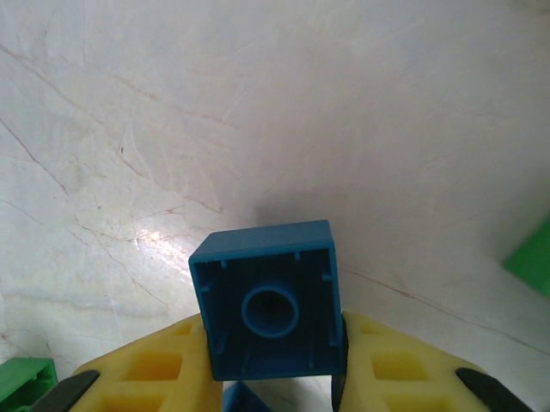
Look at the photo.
distance from camera to the pale marbled table at (344, 103)?
A: 5.1 cm
B: 9.3 cm
B
Determine the distance from the spot at pixel (155, 330) to the green lego at (531, 257).
A: 24.4 cm
B: 11.6 cm
C: 16.8 cm
D: 35.4 cm
B
How far into the scene is the spot at pixel (164, 344), counting from the camera?
A: 13.5 cm
B: 7.3 cm
B
Depth to the green lego at (531, 257), please.
A: 17.1 cm
B: 8.6 cm
B
